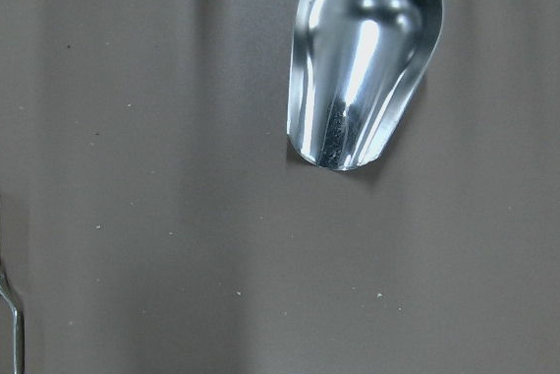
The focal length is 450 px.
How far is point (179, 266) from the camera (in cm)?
34.4
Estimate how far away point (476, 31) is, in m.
0.34
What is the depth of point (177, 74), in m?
0.35
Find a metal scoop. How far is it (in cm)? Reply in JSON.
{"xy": [360, 73], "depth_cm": 31.5}
